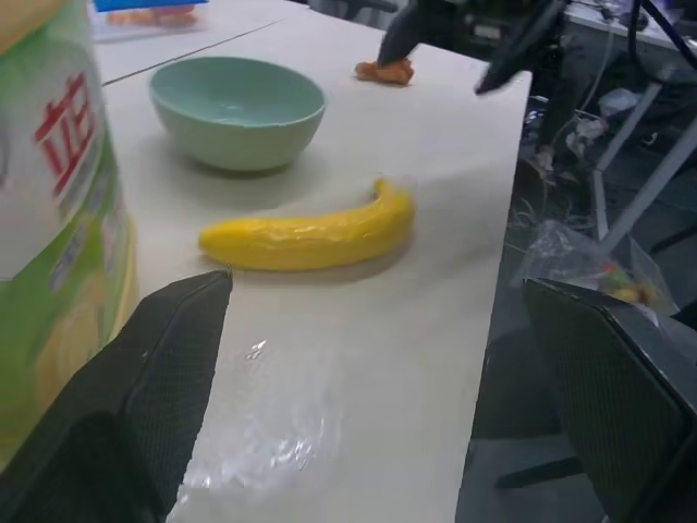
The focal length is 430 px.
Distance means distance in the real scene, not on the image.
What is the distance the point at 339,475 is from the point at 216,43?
544mm

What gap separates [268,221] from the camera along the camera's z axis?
24.6 centimetres

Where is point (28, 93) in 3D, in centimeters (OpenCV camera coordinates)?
(-7.6, -4.0, 10.1)

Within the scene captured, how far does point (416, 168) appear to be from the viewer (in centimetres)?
37.5

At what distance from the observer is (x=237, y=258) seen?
0.24 meters

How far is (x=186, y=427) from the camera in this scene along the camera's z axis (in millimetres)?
75

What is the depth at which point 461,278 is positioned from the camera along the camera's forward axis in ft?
0.89

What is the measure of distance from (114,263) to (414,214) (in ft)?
0.61

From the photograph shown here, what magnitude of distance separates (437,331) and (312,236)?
0.09m

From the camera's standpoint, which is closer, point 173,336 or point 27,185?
point 173,336

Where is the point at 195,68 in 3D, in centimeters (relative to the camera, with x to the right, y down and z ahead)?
(-12.0, -15.3, 33.7)

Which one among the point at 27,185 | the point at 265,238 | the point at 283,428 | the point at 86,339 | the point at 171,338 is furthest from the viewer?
the point at 265,238

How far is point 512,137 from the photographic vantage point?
1.543 ft

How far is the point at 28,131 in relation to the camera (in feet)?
0.33

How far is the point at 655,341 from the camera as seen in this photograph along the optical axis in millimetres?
67

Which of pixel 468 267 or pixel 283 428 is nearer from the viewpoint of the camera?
pixel 283 428

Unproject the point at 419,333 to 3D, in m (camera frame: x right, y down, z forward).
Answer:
(0.038, 0.038, 0.232)

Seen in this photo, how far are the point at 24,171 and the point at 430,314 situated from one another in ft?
0.64

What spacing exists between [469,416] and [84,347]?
0.16 metres

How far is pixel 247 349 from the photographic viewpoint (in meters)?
0.20

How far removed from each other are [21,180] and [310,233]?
0.16 meters

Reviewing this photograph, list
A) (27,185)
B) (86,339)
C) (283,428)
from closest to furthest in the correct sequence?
(27,185)
(86,339)
(283,428)
